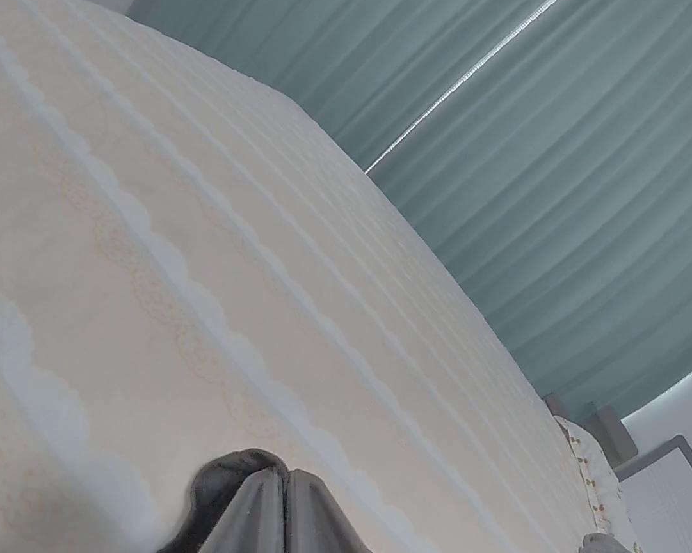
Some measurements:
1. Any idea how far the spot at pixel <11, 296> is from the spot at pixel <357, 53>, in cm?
148.2 cm
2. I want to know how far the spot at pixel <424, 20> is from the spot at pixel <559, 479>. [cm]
151.7 cm
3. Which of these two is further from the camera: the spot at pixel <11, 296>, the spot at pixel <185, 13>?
the spot at pixel <185, 13>
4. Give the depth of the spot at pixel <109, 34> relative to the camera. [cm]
27.5 cm
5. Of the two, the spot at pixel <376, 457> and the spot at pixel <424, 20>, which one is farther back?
the spot at pixel <424, 20>
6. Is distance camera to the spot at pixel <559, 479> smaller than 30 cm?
no
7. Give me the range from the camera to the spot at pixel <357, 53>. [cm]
122.7 cm
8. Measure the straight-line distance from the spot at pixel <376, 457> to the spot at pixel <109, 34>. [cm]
48.9 cm
